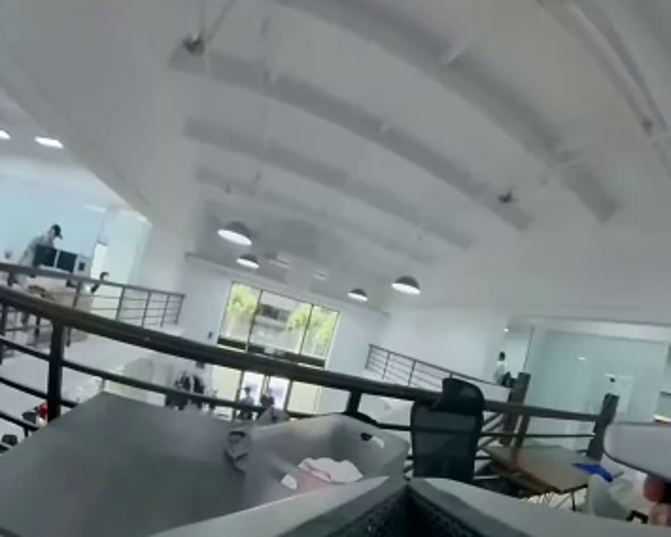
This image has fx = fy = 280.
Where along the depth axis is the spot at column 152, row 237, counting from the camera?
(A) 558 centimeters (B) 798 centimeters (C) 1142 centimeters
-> A
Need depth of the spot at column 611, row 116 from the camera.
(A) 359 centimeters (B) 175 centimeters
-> B
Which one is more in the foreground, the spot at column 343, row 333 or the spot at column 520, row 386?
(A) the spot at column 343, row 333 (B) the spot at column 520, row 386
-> B
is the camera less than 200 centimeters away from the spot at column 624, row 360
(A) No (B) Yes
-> A
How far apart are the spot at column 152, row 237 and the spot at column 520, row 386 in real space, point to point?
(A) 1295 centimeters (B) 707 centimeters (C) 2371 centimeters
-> B
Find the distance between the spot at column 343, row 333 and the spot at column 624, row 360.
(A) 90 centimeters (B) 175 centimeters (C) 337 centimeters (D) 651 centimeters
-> D
